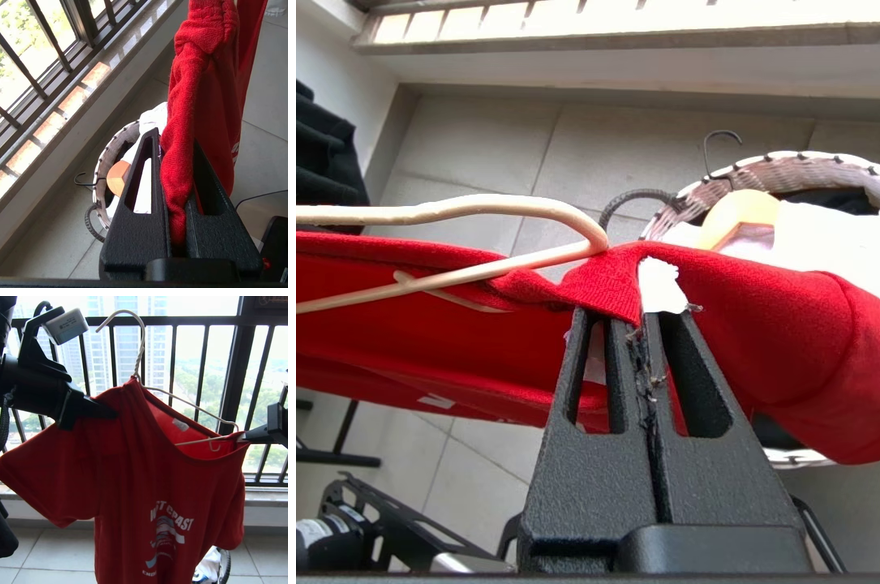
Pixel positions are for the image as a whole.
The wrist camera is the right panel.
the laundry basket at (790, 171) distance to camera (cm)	63.4
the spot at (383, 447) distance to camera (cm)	139.6
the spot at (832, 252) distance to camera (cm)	56.2
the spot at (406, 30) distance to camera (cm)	123.1
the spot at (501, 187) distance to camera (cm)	135.4
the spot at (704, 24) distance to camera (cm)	78.9
